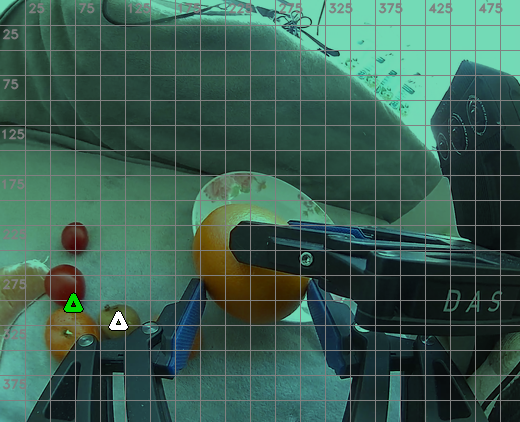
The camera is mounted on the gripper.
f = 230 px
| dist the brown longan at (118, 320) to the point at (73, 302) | 3.9 centimetres |
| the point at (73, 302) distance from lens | 10.7 centimetres |
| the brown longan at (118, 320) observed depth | 11.1 centimetres |
